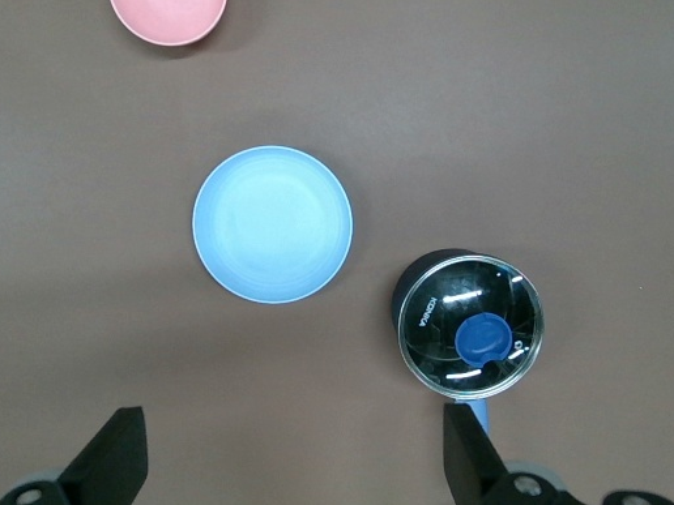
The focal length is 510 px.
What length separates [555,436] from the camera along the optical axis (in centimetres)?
68.7

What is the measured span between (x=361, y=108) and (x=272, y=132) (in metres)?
0.12

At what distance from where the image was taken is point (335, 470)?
0.69 m

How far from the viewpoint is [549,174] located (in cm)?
64.4

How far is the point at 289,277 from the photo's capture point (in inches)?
25.20

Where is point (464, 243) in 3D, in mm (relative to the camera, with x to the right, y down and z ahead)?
(164, -12, 655)

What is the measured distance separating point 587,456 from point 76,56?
2.754ft

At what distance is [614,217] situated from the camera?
2.141ft

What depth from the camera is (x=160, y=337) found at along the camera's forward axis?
0.66m

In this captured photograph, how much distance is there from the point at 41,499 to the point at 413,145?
587 mm

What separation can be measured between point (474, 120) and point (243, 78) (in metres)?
0.29

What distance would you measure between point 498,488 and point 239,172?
552mm

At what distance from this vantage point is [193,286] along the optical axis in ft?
2.15

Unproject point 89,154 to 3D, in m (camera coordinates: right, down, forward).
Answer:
(-0.312, -0.123, 0.623)

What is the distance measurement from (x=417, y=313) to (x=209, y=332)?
278 mm

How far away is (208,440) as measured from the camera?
2.221 ft

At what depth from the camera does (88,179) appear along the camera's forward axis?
62.8 cm

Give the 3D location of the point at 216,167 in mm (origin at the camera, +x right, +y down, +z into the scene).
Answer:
(-153, -108, 635)
